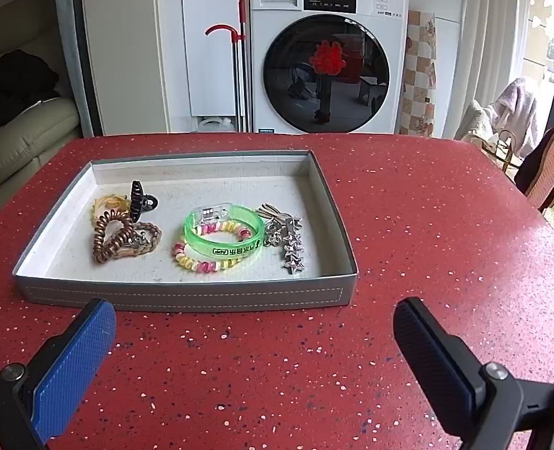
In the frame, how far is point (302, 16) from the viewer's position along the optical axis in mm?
1023

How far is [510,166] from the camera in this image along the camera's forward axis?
79.9 cm

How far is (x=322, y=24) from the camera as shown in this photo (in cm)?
104.0

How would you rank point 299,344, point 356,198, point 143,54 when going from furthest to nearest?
point 143,54 → point 356,198 → point 299,344

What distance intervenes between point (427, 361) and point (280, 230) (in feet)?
0.801

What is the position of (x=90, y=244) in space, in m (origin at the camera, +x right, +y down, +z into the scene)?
(-0.189, 0.022, 0.299)

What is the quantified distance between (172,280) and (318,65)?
111.5 cm

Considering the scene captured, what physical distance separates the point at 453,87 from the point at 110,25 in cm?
123.4

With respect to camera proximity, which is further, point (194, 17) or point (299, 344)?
point (194, 17)

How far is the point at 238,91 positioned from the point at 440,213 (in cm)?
85.9

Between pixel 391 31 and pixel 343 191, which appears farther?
pixel 391 31

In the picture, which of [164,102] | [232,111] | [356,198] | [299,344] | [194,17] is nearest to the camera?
[299,344]

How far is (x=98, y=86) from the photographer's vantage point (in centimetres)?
92.4

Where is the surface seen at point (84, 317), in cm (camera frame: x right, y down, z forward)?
(-5.6, 2.8, 8.3)

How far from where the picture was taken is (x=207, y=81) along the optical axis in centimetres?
122.2

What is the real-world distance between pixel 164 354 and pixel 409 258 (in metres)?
0.233

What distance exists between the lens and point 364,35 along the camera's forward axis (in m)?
1.059

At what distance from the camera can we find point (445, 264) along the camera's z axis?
293mm

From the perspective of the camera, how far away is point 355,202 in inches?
14.74

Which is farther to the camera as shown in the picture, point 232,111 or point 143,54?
point 232,111

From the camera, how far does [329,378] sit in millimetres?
207

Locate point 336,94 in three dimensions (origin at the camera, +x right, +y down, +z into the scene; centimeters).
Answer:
(24.0, -50.5, 121.2)

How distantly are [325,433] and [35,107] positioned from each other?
1.194 meters
